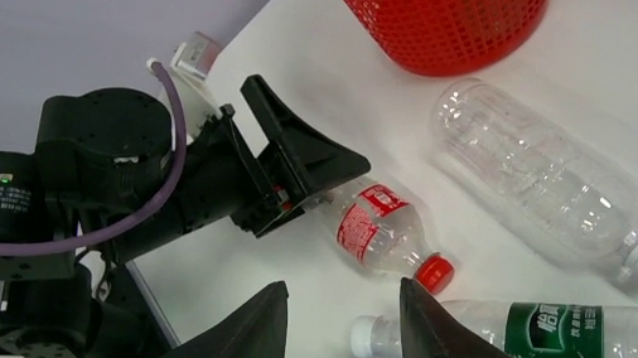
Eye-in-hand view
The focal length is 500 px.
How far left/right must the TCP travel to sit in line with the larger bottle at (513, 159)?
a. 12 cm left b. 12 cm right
b

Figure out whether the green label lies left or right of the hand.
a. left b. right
b

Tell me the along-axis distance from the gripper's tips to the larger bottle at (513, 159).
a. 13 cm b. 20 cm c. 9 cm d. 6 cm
b

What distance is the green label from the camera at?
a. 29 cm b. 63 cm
a

